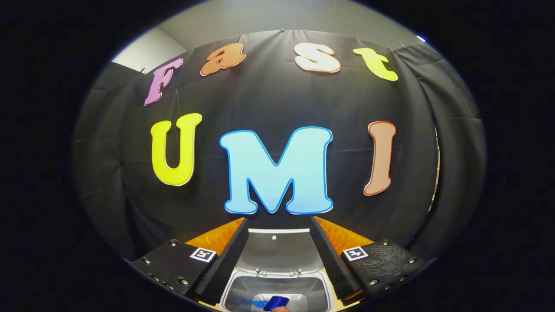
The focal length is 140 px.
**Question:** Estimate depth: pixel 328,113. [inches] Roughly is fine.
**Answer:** 15

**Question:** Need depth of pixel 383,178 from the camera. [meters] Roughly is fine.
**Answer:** 0.40

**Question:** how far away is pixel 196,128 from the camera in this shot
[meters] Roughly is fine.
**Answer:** 0.41

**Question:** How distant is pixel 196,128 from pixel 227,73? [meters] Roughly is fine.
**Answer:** 0.26

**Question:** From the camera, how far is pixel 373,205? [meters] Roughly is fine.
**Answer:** 0.42

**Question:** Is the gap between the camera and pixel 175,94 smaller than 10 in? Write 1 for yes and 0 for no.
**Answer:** 0

